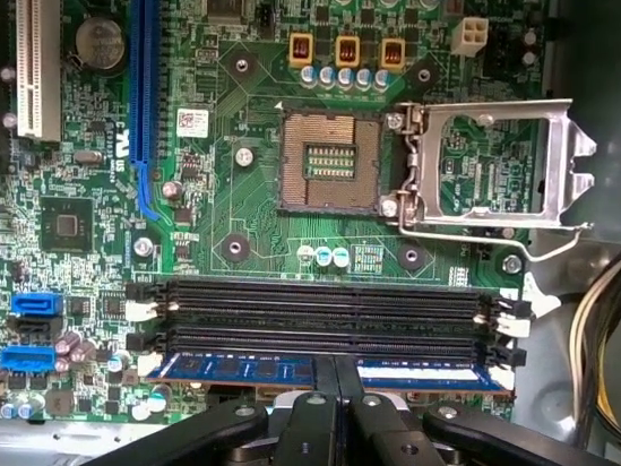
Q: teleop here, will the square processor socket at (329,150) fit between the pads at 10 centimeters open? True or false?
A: True
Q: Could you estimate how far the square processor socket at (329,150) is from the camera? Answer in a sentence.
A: I'd estimate 18.5 centimeters.
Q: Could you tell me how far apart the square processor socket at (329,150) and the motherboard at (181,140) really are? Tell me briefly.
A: Close to 6.1 centimeters.
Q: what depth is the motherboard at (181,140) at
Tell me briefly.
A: Looks like 18.5 centimeters.
